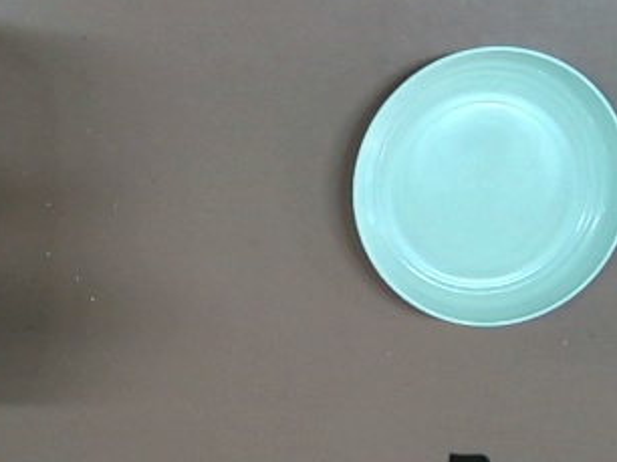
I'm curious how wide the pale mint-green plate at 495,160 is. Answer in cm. 20.0 cm
